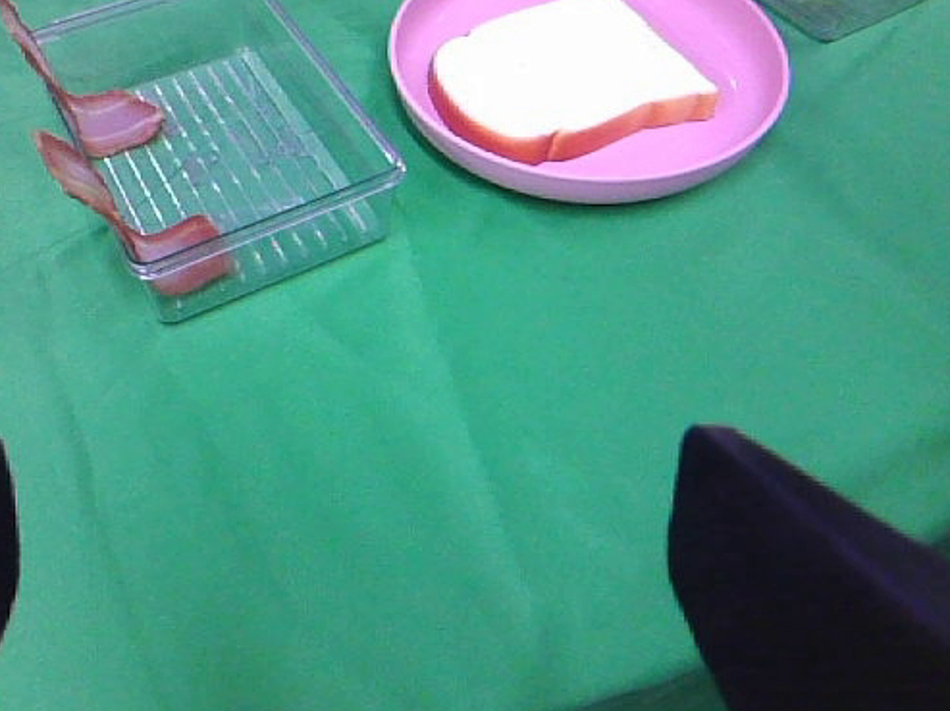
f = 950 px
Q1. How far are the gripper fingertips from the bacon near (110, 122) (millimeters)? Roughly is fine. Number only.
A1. 438

